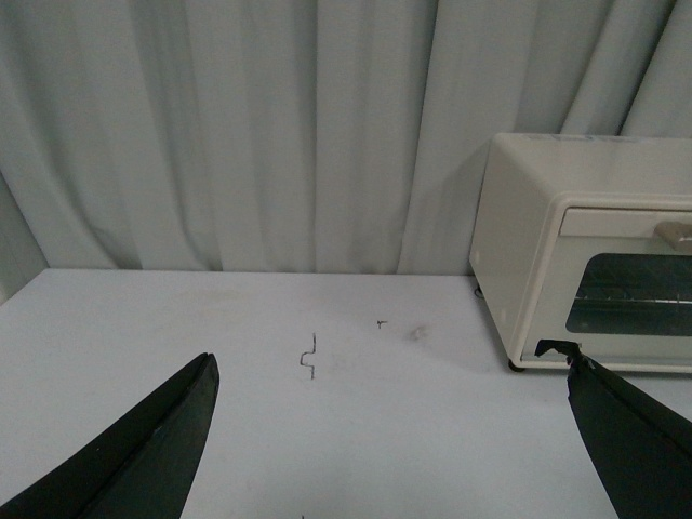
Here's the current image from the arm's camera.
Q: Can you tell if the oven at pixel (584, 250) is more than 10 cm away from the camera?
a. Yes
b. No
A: a
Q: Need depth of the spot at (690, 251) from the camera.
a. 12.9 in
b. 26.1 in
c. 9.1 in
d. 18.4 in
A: a
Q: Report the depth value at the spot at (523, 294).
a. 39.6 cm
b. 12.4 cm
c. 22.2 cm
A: a
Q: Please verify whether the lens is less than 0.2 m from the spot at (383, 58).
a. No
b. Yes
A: a
